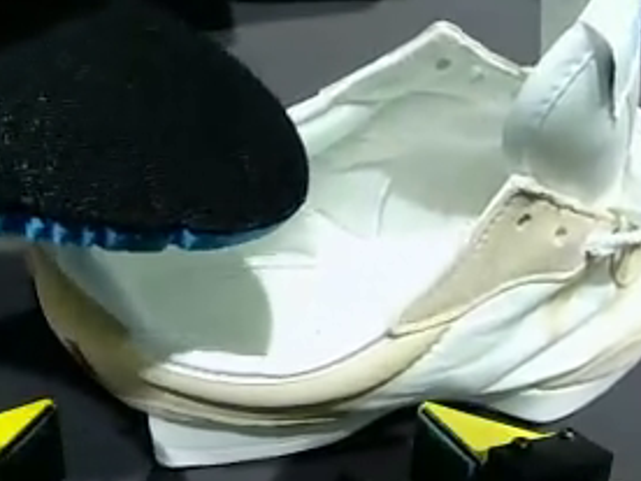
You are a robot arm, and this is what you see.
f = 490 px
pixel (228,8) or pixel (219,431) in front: Pixel (219,431).
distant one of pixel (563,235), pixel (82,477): Pixel (82,477).
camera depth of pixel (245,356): 4.4 inches.
